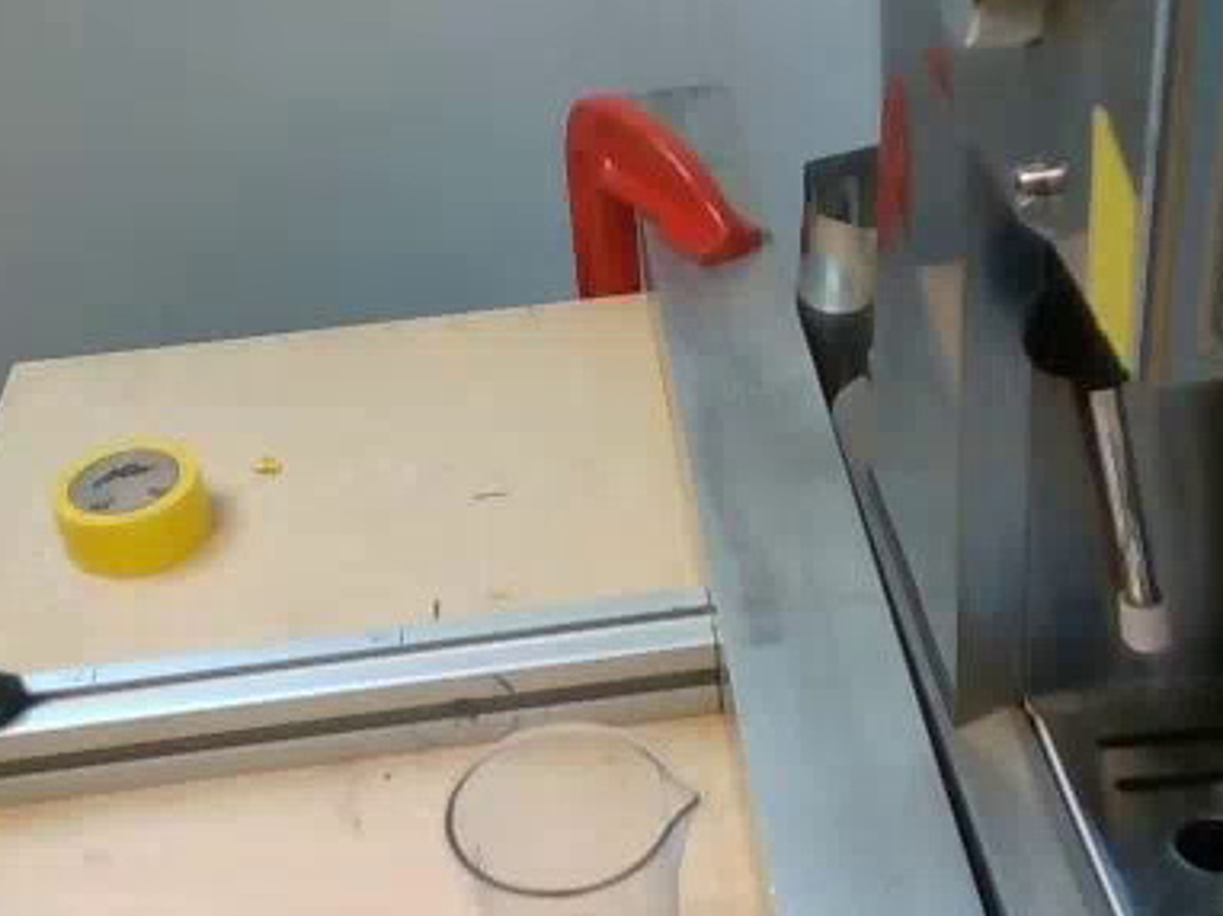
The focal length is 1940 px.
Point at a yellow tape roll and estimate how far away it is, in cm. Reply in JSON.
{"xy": [129, 501], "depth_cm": 71.4}
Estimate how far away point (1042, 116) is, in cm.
37.9
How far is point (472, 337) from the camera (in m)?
0.823
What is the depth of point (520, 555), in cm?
69.7
